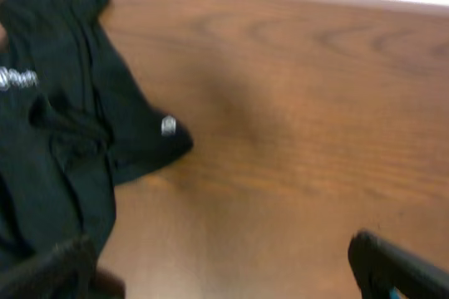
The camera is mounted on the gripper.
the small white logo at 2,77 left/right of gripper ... left
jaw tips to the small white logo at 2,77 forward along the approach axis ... 26.9 centimetres
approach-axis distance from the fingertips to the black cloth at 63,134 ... 21.5 centimetres
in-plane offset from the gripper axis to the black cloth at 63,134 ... 18.4 centimetres left, 4.8 centimetres down
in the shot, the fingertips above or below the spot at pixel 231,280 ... above
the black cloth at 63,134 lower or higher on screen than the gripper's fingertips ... higher
